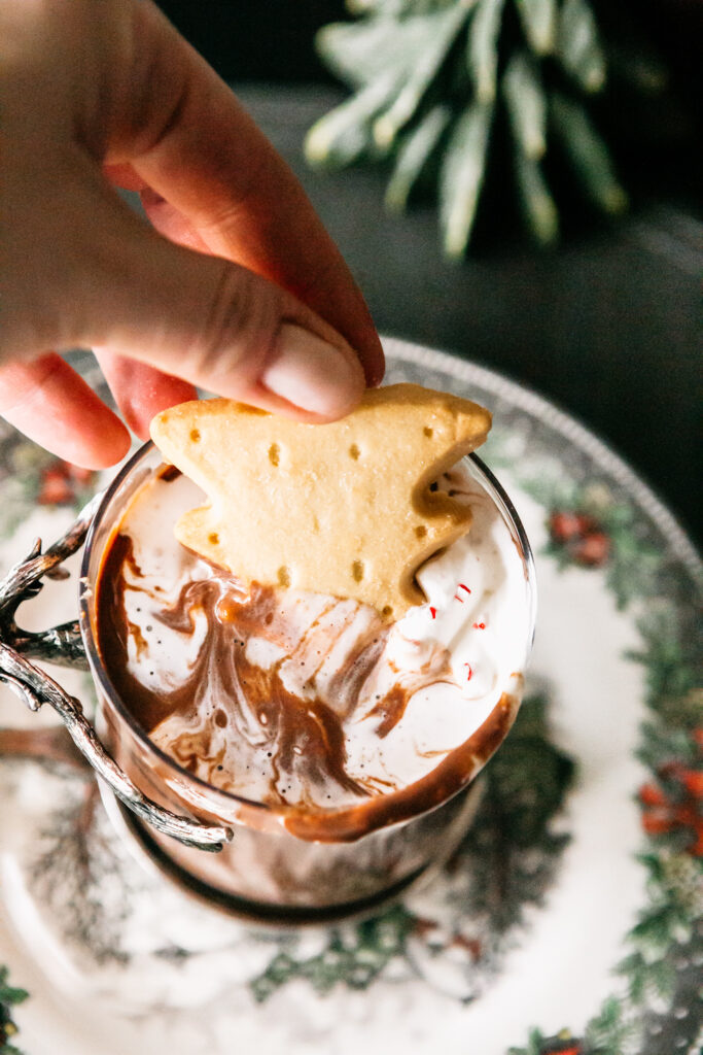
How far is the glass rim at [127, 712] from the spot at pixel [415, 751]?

about 52mm

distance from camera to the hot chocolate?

about 275mm

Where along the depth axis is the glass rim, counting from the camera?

about 260mm

